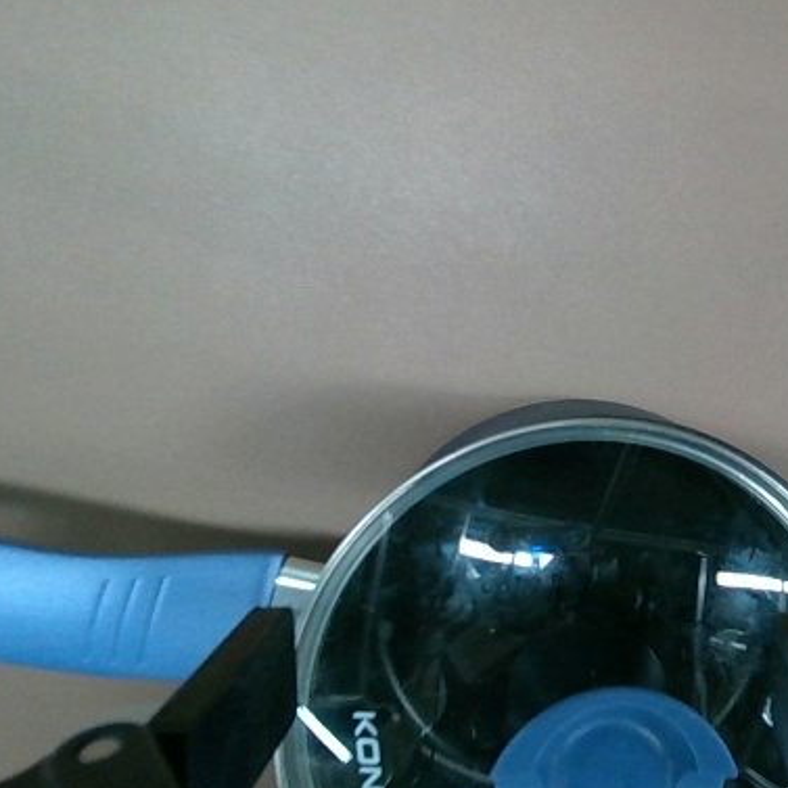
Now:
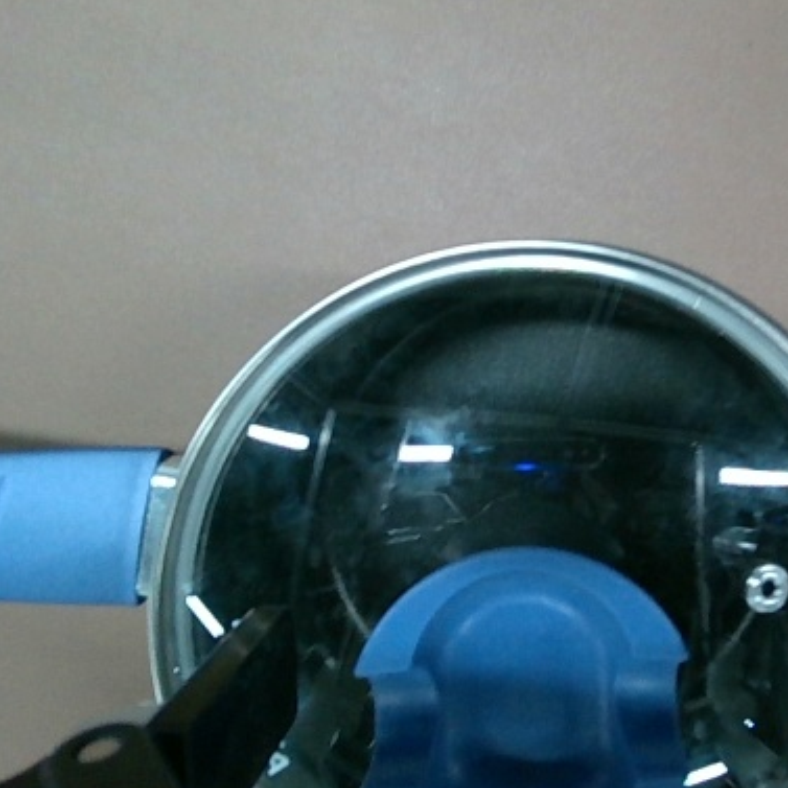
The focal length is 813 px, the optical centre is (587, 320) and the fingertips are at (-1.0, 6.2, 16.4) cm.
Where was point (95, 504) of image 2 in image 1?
[232, 599]
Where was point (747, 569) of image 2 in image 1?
[736, 666]
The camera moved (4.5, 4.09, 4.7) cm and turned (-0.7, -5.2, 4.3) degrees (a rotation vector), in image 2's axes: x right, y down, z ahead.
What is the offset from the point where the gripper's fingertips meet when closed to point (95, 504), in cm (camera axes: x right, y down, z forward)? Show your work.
Same point in image 1: (232, 599)
Lens distortion: small
Corrected for the turn = (232, 599) rotated by (0.7, 5.2, -4.3) degrees = (338, 601)
Shift in x = 338 - 95 = 243 px
Pixels from centre = 338 - 587 = -249 px
Depth = (focal length × move right - pixels from centre × move ahead) / shift = (813 × 4.5 - (-249) × 4.7) / 243 = (3658.5 - (-1170.3)) / 243 = 4828.8 / 243 = 19.9 cm
Right of the camera ≈ -12.2 cm
Down from the camera ≈ 4.6 cm
Offset = (right, down, depth) - fingertips = (-12.2, 4.6, 19.9) - (-1.0, 6.2, 16.4) = (-11.2, -1.6, 3.5) cm
Is that point where the fingertips would close? no
